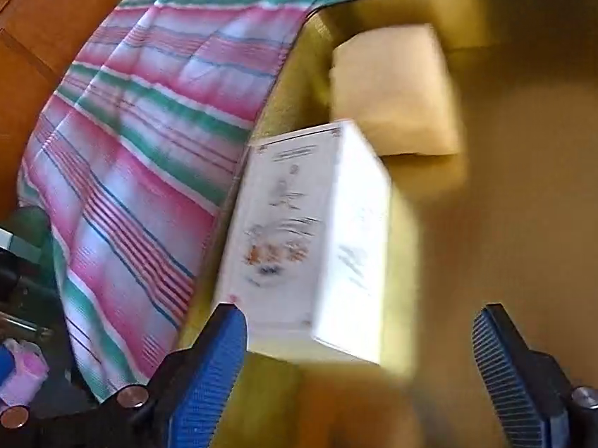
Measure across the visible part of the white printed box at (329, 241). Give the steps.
True size: about 7.3 cm
Edge pixels: (227, 235), (387, 245)
Size in pixels = sqrt((387 - 227)^2 + (245 - 235)^2) = 160 px
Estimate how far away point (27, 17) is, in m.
0.55
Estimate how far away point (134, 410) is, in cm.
6.9
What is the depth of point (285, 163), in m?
0.19
